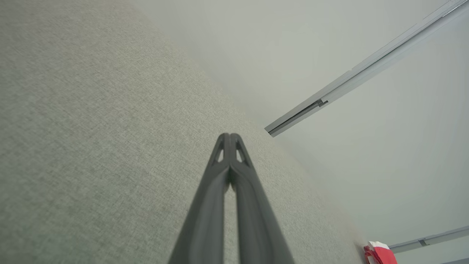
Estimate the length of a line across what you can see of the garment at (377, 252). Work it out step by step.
Physical span ≈ 6.9 cm
Edge pixels: (364, 252), (392, 252)
Apparent span = 392 - 364 = 28 px
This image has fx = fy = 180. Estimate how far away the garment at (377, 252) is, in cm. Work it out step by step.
Distance = focal length * physical span / apparent span = 180 * 6.9 / 28 = 44.4 cm
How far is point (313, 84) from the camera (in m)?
0.647
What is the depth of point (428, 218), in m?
0.888
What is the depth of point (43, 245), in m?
0.098
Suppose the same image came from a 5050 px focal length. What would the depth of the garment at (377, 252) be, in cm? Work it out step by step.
Distance = focal length * physical span / apparent span = 5050 * 6.9 / 28 = 1244.5 cm
